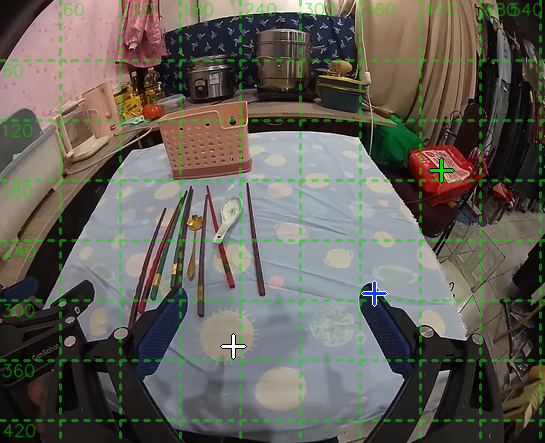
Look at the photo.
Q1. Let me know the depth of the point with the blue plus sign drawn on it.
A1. 92 mm

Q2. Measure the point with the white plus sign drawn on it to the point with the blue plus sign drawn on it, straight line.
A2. 173 mm

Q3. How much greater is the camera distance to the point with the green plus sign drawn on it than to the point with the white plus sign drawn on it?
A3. 554 mm

